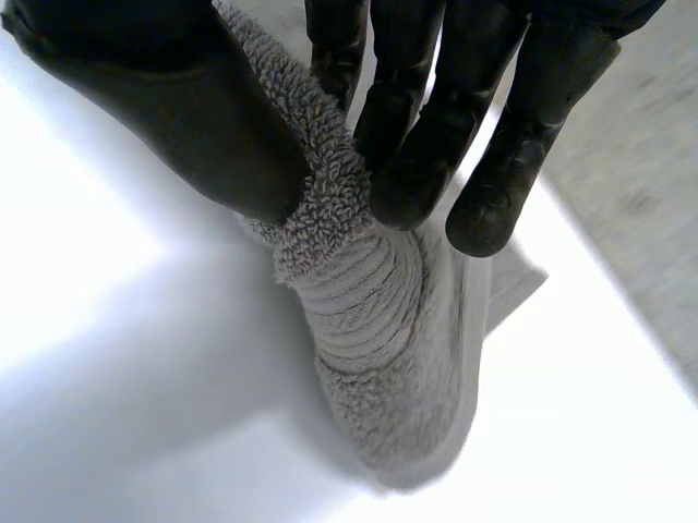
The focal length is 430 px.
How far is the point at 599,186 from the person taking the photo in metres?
0.535

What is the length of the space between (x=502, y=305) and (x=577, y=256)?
189mm

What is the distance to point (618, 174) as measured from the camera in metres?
0.518

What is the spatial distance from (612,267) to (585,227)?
60 mm

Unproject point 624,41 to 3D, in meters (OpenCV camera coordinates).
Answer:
(0.324, -0.251, 0.493)

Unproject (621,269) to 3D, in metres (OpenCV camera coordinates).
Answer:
(0.345, 0.015, 0.532)

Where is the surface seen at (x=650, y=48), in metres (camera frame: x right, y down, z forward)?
(0.343, -0.236, 0.478)

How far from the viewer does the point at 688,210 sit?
476 mm

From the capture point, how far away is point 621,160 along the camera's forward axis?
0.514 m

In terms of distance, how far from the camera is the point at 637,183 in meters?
0.506

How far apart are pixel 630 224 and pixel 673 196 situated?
5.2 cm

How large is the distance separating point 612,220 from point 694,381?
0.685 ft

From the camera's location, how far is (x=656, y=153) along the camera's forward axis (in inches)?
19.24

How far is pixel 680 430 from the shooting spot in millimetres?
432

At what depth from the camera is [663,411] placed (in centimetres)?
43.6

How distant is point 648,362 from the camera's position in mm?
475

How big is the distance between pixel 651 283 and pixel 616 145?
0.172m
